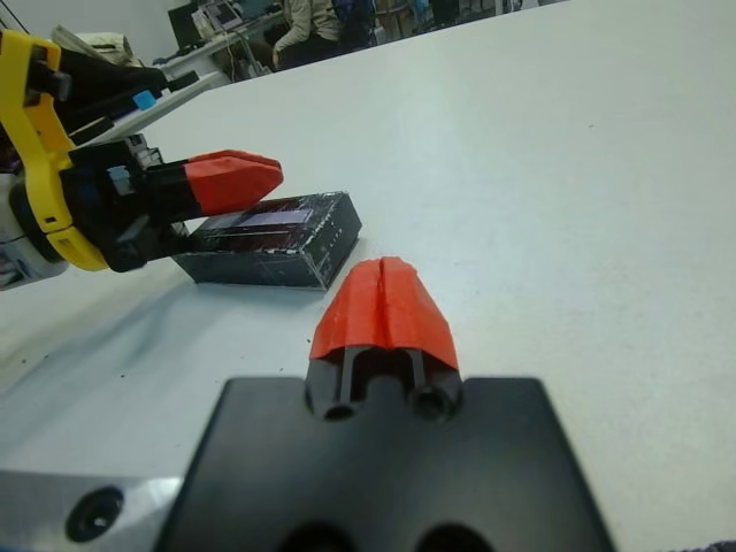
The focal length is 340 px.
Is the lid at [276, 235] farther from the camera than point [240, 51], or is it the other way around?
point [240, 51]
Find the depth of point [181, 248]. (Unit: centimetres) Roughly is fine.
21 centimetres
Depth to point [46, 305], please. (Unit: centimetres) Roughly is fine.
27 centimetres
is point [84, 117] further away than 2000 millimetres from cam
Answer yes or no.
no
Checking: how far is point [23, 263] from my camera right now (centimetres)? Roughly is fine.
19 centimetres
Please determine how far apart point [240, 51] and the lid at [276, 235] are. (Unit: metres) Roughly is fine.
2.82 metres
